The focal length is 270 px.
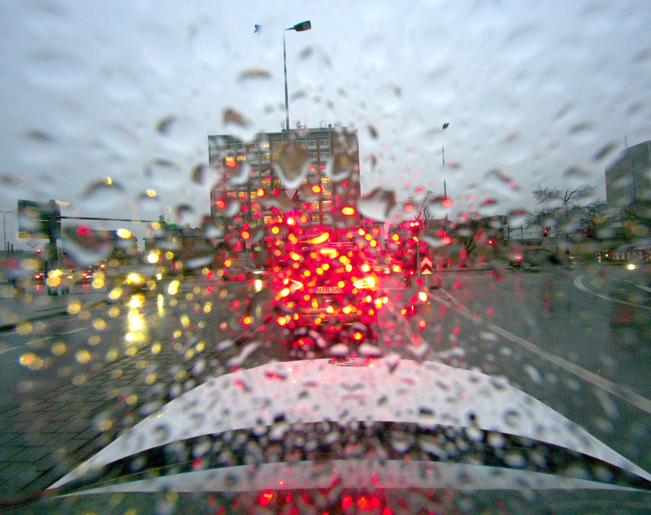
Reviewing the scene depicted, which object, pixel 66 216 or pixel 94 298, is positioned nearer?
pixel 94 298

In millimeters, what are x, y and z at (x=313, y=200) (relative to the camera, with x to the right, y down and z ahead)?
(-522, -2628, 12937)

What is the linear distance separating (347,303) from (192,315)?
17.1 ft

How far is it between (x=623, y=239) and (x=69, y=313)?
3040 inches

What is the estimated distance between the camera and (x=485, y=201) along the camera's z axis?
1106cm

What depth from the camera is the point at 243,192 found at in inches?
490

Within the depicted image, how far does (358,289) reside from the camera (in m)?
4.82

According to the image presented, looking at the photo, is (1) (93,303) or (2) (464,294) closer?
(2) (464,294)

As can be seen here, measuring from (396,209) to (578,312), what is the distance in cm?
1022

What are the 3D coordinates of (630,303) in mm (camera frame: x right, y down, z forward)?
(8517, 1263, 7019)

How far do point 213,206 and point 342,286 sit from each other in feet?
274

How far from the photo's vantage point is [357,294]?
15.8 ft

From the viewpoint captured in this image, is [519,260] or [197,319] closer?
[197,319]

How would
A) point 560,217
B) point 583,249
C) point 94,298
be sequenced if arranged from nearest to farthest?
1. point 94,298
2. point 560,217
3. point 583,249

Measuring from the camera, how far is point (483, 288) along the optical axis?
11120 millimetres

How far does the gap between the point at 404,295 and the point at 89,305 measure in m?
13.2

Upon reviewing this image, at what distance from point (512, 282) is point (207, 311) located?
12842mm

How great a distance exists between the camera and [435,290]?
11897mm

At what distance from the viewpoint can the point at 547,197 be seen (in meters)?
42.3

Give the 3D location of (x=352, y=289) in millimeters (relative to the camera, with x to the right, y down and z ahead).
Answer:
(497, 553, 4805)

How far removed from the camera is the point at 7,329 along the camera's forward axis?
8233 mm

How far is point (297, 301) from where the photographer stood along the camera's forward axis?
4.84 meters

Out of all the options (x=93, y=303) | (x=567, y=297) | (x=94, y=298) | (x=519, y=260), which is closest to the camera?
(x=567, y=297)
